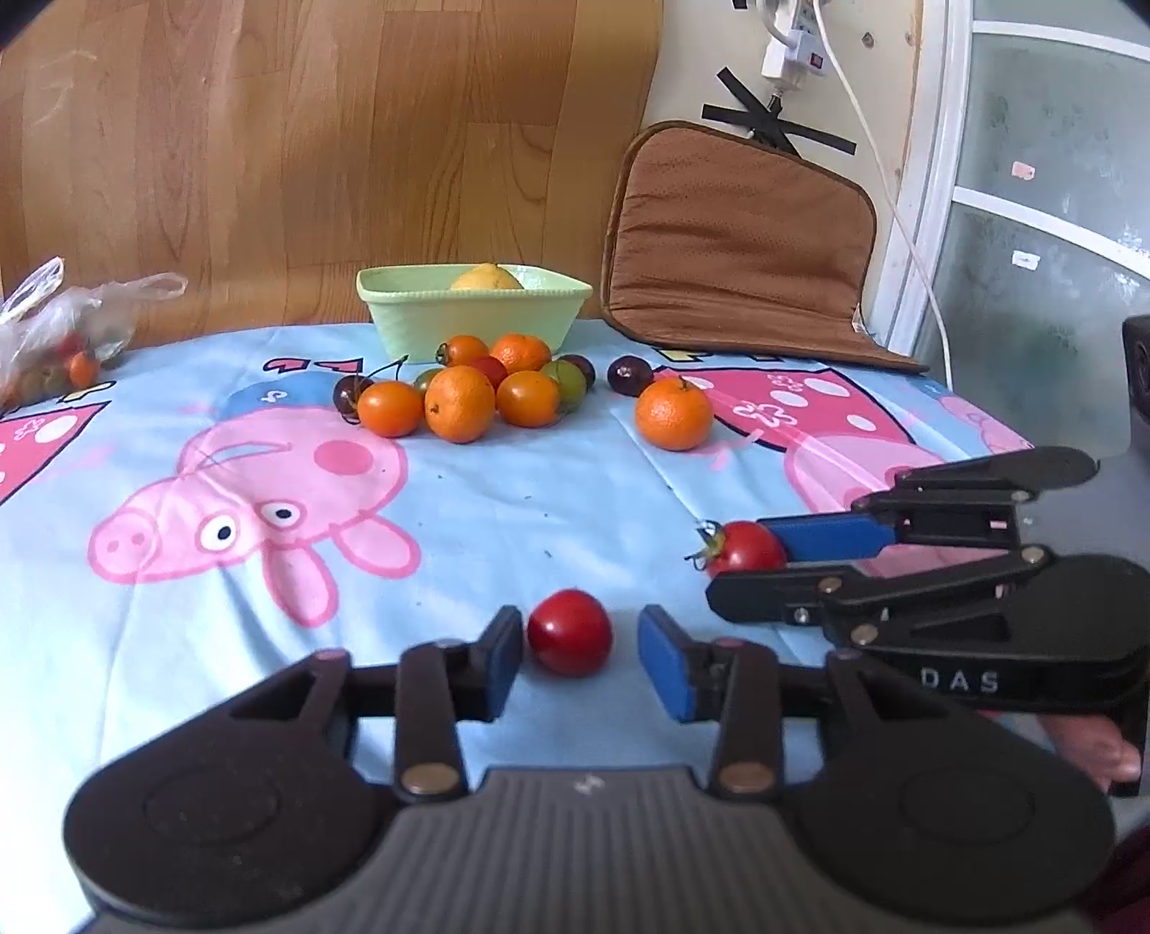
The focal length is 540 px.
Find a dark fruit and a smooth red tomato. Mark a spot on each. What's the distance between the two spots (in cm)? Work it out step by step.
Dark fruit: at (629, 374), depth ~ 32.9 cm
Smooth red tomato: at (570, 633), depth ~ 14.6 cm
Offset in the image plane ~ 11.7 cm
Depth offset = 32.9 - 14.6 = 18.3 cm
Distance = sqrt(offset in the image plane**2 + depth offset**2) = sqrt(11.7**2 + 18.3**2) = 21.7 cm
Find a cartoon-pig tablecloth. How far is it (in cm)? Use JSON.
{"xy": [216, 611], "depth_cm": 15.0}
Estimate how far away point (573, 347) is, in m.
0.422
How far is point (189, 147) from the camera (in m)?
0.327
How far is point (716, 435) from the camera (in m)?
0.301
